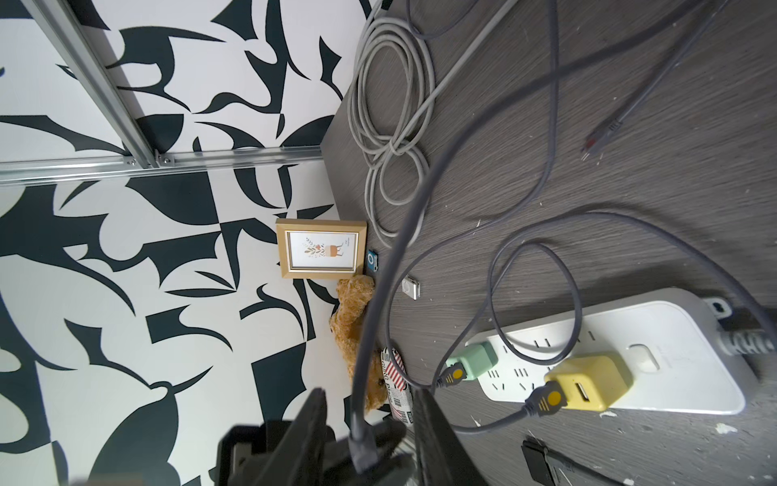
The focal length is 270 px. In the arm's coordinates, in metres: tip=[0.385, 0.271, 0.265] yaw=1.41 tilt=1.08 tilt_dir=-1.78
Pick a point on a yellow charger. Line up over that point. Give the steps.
Yellow charger: at (595, 378)
Spot straight below the gripper: (673, 252)
Offset right in the image ≈ 0.005 m (measured in the arm's xy plane; from this camera angle, the point appears left of the landing spot)
Offset up in the image ≈ -0.080 m
Image right, in the arm's axes = (cos(yaw), sin(yaw)) = (cos(1.41), sin(1.41)) = (0.160, 0.987)
Image up, in the arm's axes = (-sin(yaw), cos(yaw)) = (-0.987, 0.160)
Move = offset right × image right + offset up × image up = 0.005 × (0.160, 0.987) + (-0.080) × (-0.987, 0.160) = (0.080, -0.008) m
Target = tip + move = (0.385, 0.271) + (0.080, -0.008) = (0.465, 0.263) m
Length of the move = √(0.080² + (-0.008)²) = 0.080 m
Lined up before the move (within 0.02 m)? 0.080 ≥ 0.02, so no
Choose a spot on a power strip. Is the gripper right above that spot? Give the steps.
Power strip: at (686, 373)
Spot straight below the gripper: (673, 252)
Offset right in the image ≈ 0.036 m
Offset up in the image ≈ -0.065 m
Image right, in the arm's axes = (cos(yaw), sin(yaw)) = (cos(1.41), sin(1.41)) = (0.160, 0.987)
Image up, in the arm's axes = (-sin(yaw), cos(yaw)) = (-0.987, 0.160)
Move = offset right × image right + offset up × image up = 0.036 × (0.160, 0.987) + (-0.065) × (-0.987, 0.160) = (0.070, 0.025) m
Target = tip + move = (0.385, 0.271) + (0.070, 0.025) = (0.455, 0.296) m
Length of the move = √(0.070² + 0.025²) = 0.074 m
Lined up (within 0.02 m)? 0.074 ≥ 0.02, so no
